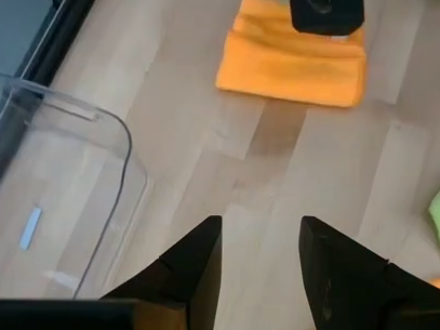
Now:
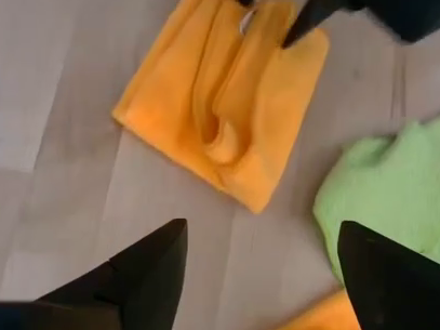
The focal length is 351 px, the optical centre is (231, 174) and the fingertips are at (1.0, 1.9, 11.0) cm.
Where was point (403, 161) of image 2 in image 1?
out of view
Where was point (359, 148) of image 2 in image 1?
out of view
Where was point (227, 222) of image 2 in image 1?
[360, 210]
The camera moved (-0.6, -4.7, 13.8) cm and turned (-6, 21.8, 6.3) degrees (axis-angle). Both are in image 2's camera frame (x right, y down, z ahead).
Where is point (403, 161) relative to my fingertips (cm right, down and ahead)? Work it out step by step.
Match in image 1: out of view, so can't triangulate
Estimated depth ≈ 28.3 cm
Right of the camera = (x − centre x) × depth / focal length = (403 − 231) × 28.3 / 351 = 13.9 cm
Down from the camera = (y − centre y) × depth / focal length = (161 − 174) × 28.3 / 351 = -1.0 cm
Offset = (right, down, depth) − fingertips = (13.9, -1.0, 28.3) − (1.0, 1.9, 11.0) = (12.9, -2.9, 17.3) cm
If I closed now, would that point be between the fingertips? no
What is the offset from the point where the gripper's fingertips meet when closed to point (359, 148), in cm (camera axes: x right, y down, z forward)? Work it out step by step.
Match in image 1: out of view, so can't triangulate
Estimated depth ≈ 28.4 cm
Right of the camera = (x − centre x) × depth / focal length = (359 − 231) × 28.4 / 351 = 10.4 cm
Down from the camera = (y − centre y) × depth / focal length = (148 − 174) × 28.4 / 351 = -2.1 cm
Offset = (right, down, depth) − fingertips = (10.4, -2.1, 28.4) − (1.0, 1.9, 11.0) = (9.4, -4.0, 17.4) cm
If I closed now, would that point be between the fingertips? no
